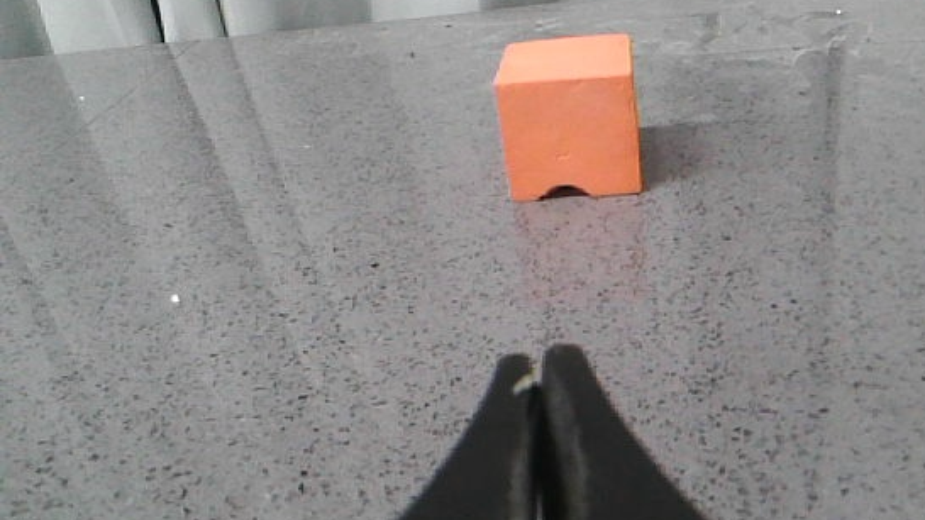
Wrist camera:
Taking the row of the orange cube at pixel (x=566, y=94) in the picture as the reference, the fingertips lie below it.
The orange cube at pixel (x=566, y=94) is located 9.8 in from the end effector's fingertips.
